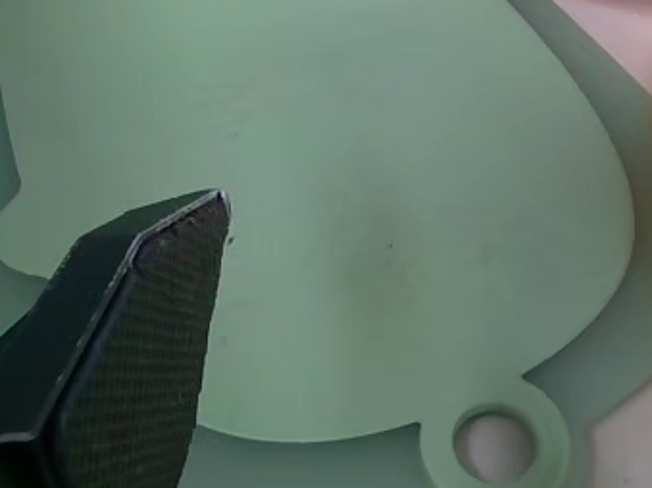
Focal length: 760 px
Operator: So which is further, the surface at (429,246) or the surface at (368,12)?
Robot: The surface at (368,12)
Operator: The surface at (362,229) is less than 10 cm from camera, true?
Robot: Nope
Operator: Based on this photo, what's the distance between the surface at (137,279) and the surface at (568,462)? I need it in cm.
Robot: Roughly 13.0 cm
Operator: Between the surface at (368,12) and the surface at (529,171), how far is it? I need it in cm.
Robot: Roughly 9.5 cm
Operator: Tell me if the surface at (483,360) is beyond 10 cm from the camera.
Robot: Yep
Operator: Let me know the depth of the surface at (568,462). I need it in cm.
Robot: Roughly 17.3 cm
Operator: I'd like to know the distance between the surface at (483,360) and the surface at (362,229). I need it in cm.
Robot: Roughly 5.2 cm
